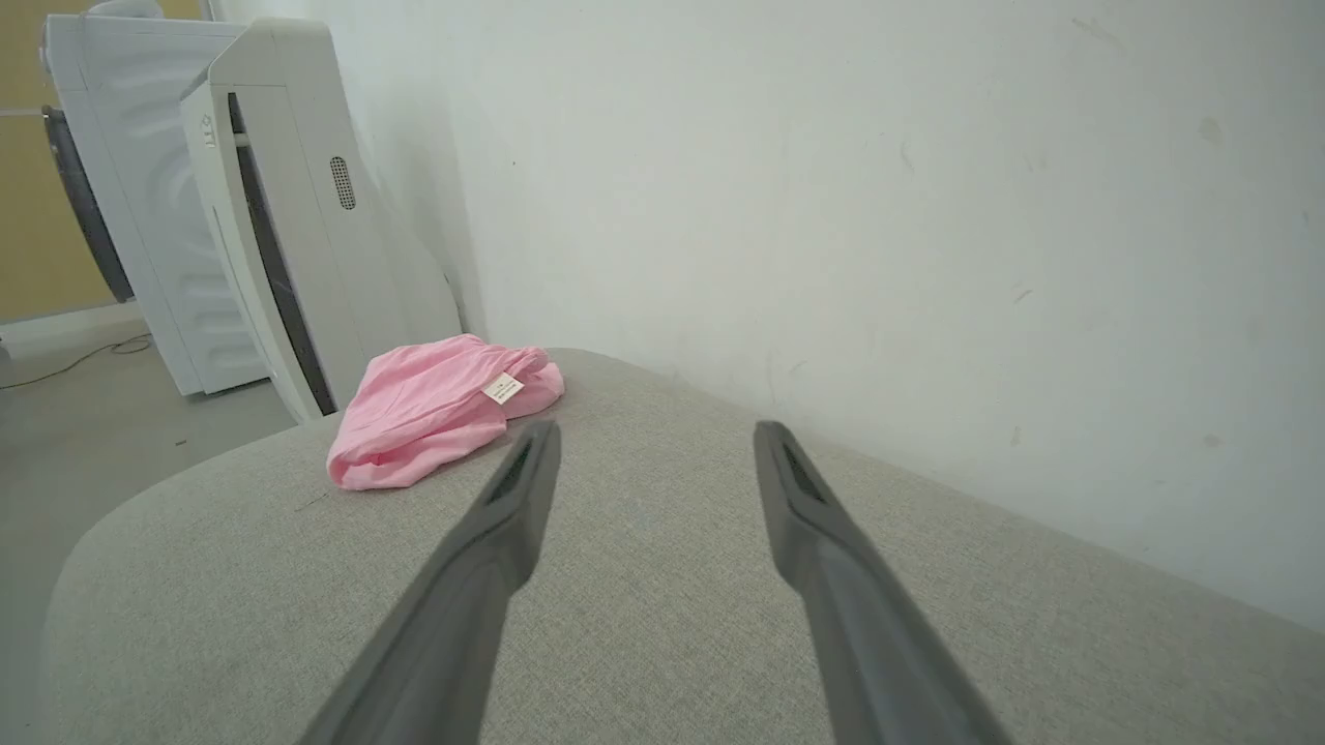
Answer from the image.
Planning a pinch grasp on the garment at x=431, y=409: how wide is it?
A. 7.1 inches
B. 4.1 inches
A.
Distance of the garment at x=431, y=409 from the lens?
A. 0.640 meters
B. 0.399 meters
B.
